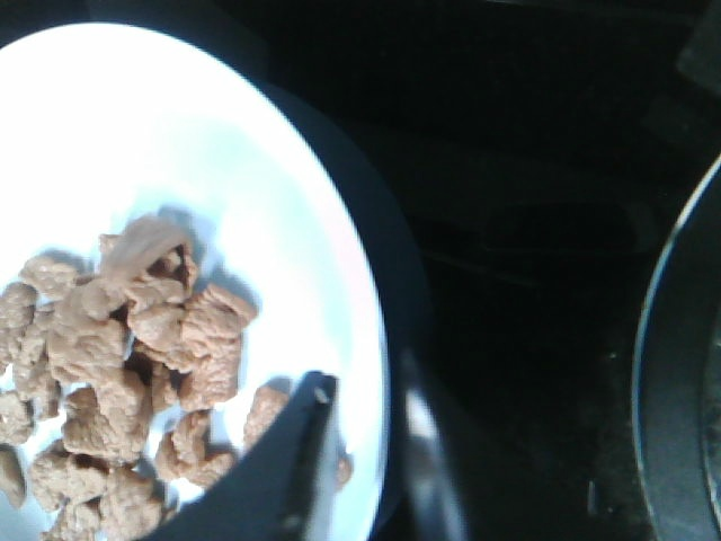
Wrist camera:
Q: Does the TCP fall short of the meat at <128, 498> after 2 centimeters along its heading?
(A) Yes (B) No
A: A
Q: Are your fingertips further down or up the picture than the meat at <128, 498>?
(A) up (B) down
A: A
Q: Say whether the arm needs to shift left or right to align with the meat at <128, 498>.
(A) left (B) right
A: A
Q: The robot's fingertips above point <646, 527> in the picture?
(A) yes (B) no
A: A
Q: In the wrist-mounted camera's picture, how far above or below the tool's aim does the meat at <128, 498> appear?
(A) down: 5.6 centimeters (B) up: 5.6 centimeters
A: A
